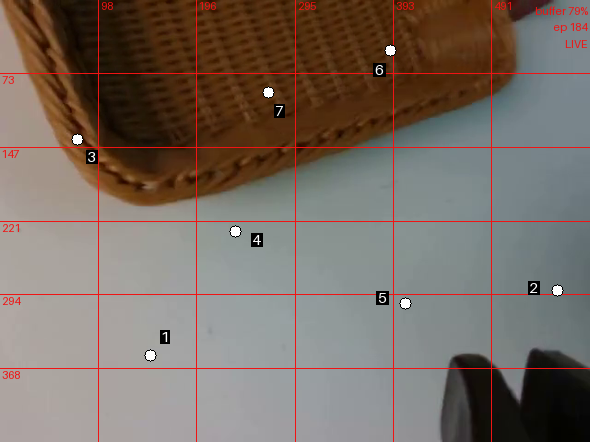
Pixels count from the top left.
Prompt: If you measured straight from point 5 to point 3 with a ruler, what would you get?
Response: 22.0 cm

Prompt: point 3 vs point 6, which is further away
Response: Point 6

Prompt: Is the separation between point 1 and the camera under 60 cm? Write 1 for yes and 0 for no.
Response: 1

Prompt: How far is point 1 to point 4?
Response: 8.0 cm

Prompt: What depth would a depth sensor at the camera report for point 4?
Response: 31.5 cm

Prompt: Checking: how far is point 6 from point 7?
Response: 9.8 cm

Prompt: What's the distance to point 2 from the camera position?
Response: 42.4 cm

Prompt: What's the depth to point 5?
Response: 36.0 cm

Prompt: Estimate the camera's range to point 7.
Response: 32.7 cm

